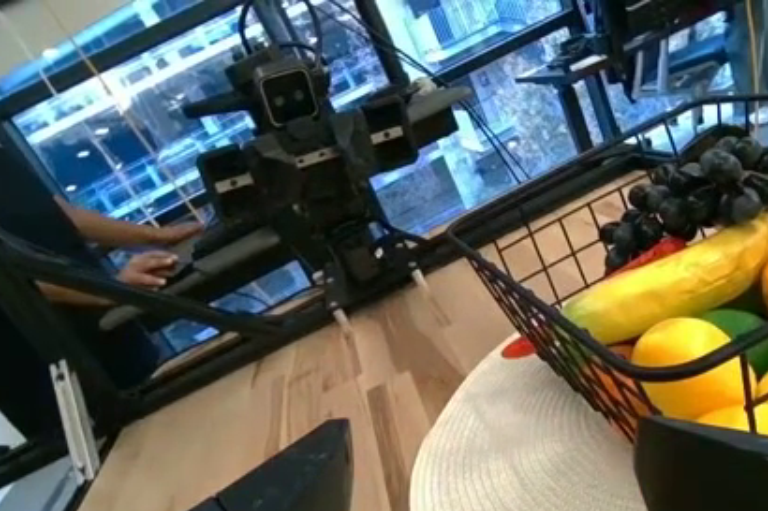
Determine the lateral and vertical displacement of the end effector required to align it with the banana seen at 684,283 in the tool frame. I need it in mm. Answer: right: 133 mm, down: 40 mm
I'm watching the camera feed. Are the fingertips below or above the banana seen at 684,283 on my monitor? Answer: below
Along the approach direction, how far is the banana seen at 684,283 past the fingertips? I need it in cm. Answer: 25 cm
